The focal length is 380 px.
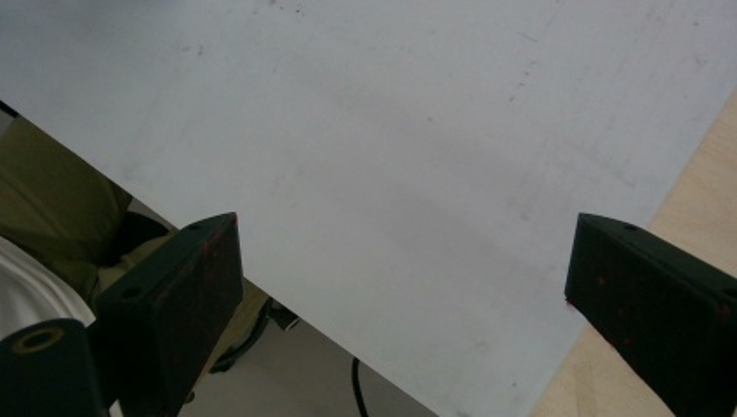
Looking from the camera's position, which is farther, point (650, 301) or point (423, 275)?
point (423, 275)

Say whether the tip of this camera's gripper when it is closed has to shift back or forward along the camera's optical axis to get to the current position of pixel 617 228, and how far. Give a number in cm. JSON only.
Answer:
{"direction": "back", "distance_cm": 2.5}

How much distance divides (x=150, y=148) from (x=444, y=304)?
268mm

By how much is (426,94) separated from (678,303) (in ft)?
0.748

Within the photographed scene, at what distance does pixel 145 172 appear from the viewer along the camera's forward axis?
31.6 cm

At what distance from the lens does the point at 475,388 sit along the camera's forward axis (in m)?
0.262

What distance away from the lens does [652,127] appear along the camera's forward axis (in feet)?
0.841

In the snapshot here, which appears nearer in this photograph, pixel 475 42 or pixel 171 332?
pixel 171 332

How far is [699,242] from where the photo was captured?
0.256 metres

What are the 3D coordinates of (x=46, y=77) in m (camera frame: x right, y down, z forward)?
(-0.286, -0.116, 0.333)

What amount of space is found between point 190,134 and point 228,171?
0.047 m

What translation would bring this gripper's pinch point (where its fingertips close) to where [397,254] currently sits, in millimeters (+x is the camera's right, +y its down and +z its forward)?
(12, 27, 161)

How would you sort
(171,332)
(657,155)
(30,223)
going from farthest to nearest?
(30,223), (657,155), (171,332)

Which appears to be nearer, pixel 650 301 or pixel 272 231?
pixel 650 301

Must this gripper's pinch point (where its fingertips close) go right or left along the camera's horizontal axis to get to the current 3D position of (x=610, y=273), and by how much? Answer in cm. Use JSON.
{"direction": "right", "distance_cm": 4.7}

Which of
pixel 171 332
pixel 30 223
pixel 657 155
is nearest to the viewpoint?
pixel 171 332

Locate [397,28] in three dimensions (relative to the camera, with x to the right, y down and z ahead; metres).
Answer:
(0.022, -0.133, 0.280)

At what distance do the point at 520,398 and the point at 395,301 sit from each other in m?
0.107

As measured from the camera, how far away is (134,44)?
31.9 centimetres

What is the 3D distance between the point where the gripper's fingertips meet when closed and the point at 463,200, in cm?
16.8

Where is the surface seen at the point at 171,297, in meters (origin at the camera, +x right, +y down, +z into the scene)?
(-0.034, 0.015, 0.065)

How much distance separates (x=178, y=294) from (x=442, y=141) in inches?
9.12

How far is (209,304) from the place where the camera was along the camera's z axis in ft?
0.257

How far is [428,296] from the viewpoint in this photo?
269 mm

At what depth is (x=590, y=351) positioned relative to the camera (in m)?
0.259

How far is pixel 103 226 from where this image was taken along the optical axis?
0.514 metres
